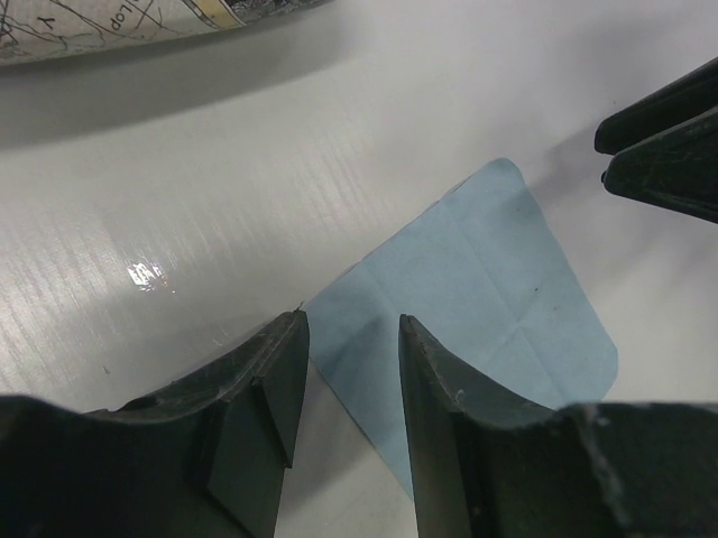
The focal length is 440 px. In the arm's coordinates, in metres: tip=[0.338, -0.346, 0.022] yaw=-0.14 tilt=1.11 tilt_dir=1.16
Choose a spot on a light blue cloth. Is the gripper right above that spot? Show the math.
Light blue cloth: at (477, 268)
Where the gripper would land: (334, 322)
Error right in the image ≈ 0.069 m
Error up in the image ≈ 0.026 m
Image right, in the arm's axes = (cos(yaw), sin(yaw)) = (cos(-0.14), sin(-0.14)) = (0.990, -0.140)
Image up, in the arm's axes = (-sin(yaw), cos(yaw)) = (0.140, 0.990)
Move = error right · image right + error up · image up = 0.069 · (0.990, -0.140) + 0.026 · (0.140, 0.990) = (0.072, 0.016) m
Goal = tip + move = (0.338, -0.346) + (0.072, 0.016) = (0.410, -0.330) m
Length of the move = √(0.072² + 0.016²) = 0.074 m
Lined up (within 0.02 m)? 0.074 ≥ 0.02, so no
